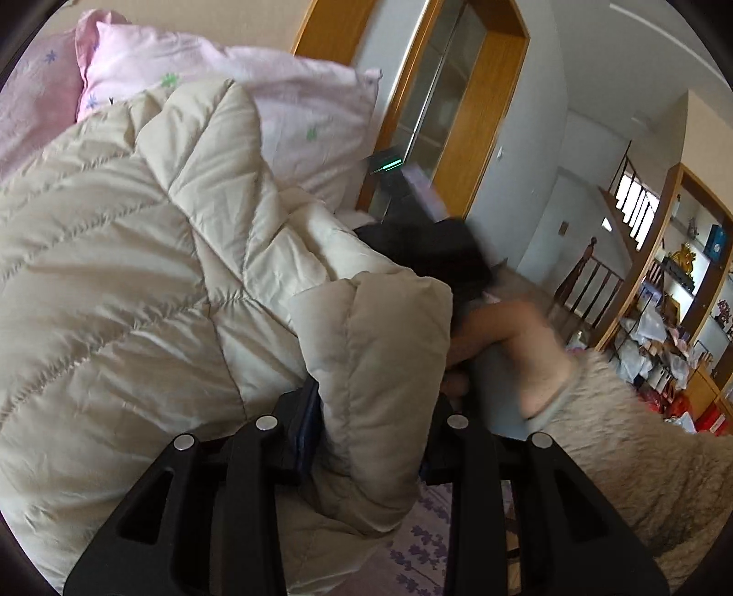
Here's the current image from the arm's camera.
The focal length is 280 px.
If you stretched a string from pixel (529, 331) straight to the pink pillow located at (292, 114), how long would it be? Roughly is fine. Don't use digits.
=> forty-two centimetres
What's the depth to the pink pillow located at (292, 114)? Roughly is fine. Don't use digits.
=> thirty-five centimetres
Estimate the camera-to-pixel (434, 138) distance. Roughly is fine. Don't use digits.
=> one hundred forty-five centimetres
